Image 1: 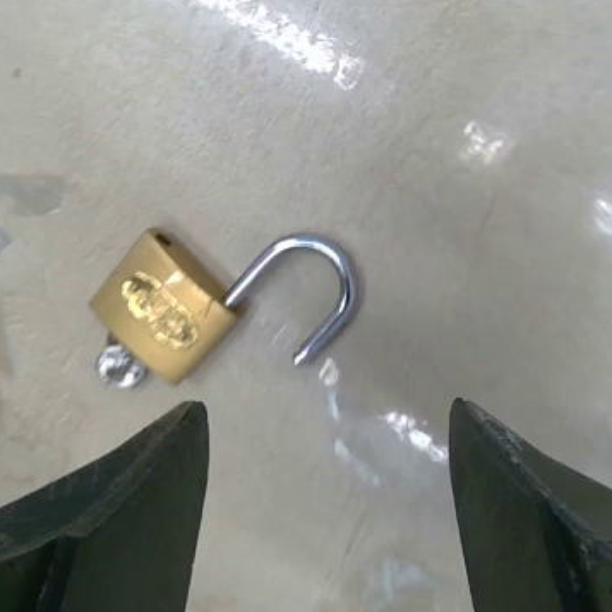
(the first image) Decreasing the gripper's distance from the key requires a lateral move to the left.
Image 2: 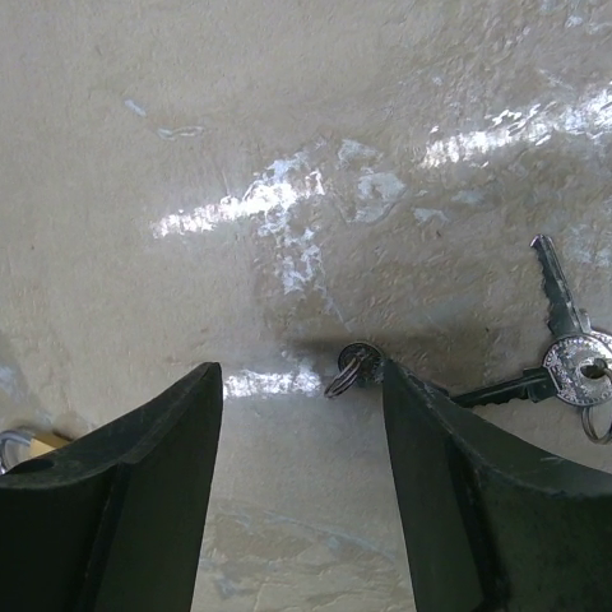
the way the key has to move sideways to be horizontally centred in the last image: left.
